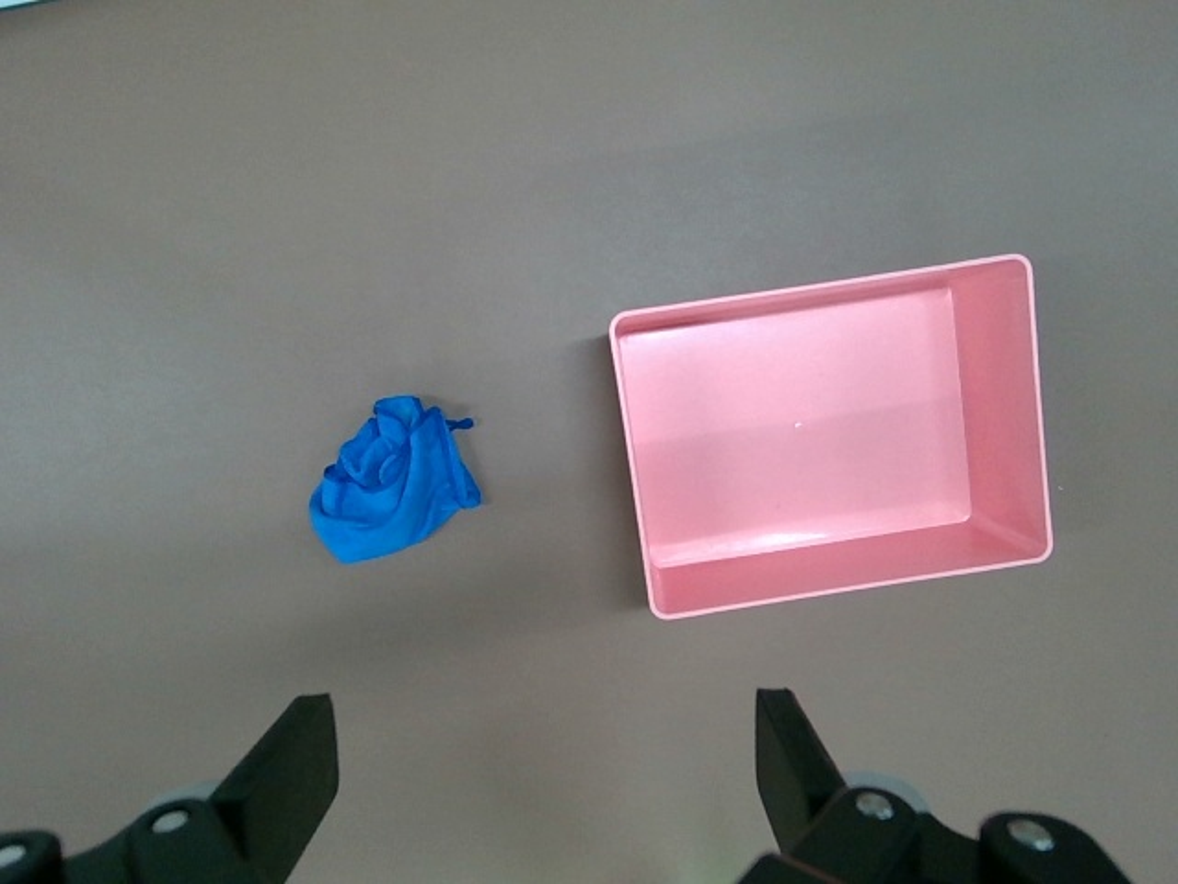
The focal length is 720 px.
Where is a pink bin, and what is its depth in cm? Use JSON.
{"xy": [1004, 415], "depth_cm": 57.9}
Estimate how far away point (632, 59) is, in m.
0.594
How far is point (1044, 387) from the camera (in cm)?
62.9
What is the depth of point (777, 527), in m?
0.642
